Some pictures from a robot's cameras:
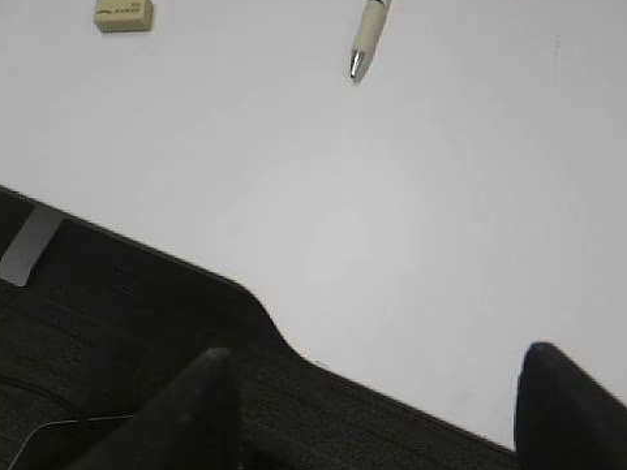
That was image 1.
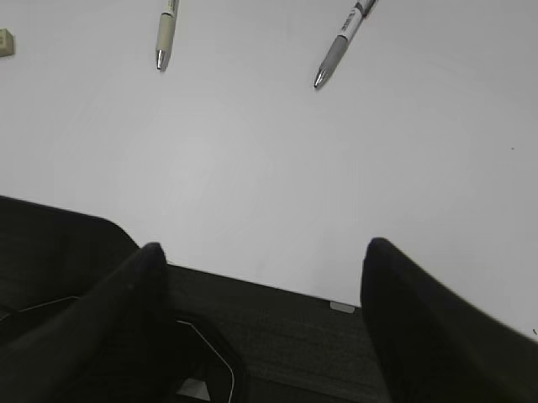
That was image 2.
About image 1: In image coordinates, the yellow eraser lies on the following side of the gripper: left.
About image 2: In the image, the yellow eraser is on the left.
